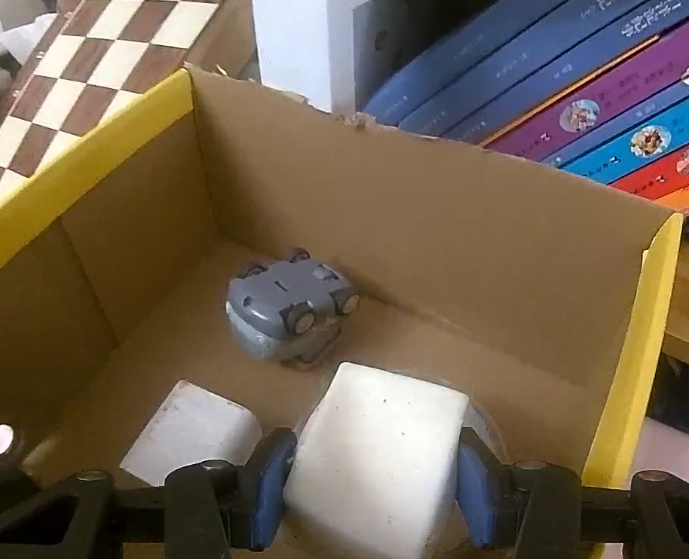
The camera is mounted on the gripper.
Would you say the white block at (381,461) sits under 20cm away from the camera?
yes
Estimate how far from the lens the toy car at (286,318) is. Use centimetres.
23.9cm
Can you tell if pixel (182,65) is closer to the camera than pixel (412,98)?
yes
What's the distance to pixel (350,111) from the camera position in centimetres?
24.6cm
